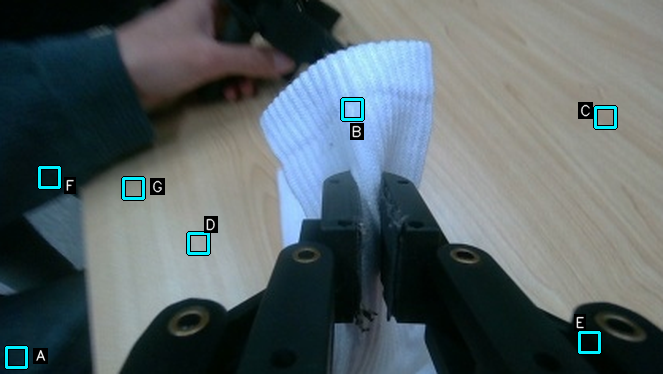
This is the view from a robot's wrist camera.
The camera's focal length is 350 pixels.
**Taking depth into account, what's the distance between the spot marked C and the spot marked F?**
About 414 mm.

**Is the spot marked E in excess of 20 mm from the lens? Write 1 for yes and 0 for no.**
1

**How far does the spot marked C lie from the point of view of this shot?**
About 273 mm.

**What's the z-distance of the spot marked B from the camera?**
About 108 mm.

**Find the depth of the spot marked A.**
About 217 mm.

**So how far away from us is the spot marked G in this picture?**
About 256 mm.

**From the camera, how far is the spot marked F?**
About 231 mm.

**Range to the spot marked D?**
About 231 mm.

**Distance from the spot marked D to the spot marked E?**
About 220 mm.

